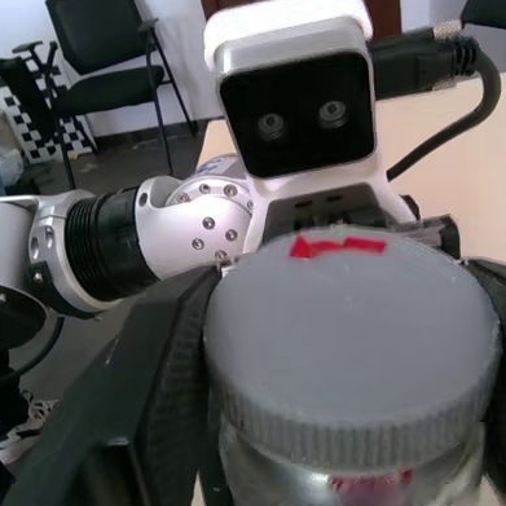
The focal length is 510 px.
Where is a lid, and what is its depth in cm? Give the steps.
Position in the image: (353, 338)
Endpoints: (206, 332), (494, 366)
Span in pixels = sqrt((494 - 206)**2 + (366 - 332)**2) = 290 px
True span ~ 4.3 cm
Depth = focal length * true span / span in pixels = 510 * 4.3 / 290 = 7.6 cm
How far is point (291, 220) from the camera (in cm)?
15.2
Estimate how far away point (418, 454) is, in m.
0.07
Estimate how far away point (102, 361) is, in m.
0.07
